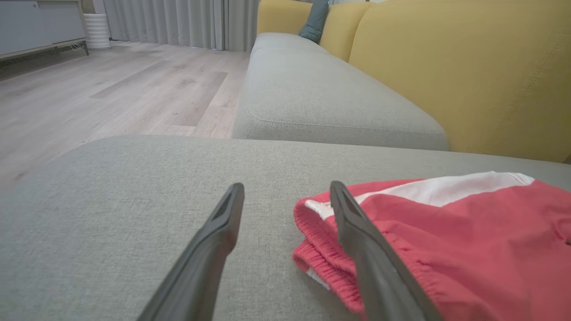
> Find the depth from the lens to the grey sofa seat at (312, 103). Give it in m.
0.543 meters
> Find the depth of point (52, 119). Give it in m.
1.038 meters
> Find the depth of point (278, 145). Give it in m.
0.333 meters
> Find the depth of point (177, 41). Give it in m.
3.133 meters
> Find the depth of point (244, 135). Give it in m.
0.512 meters
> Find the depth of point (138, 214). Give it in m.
0.190 meters
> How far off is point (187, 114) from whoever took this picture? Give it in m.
1.242 meters
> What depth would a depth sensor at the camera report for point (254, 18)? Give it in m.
3.068 meters
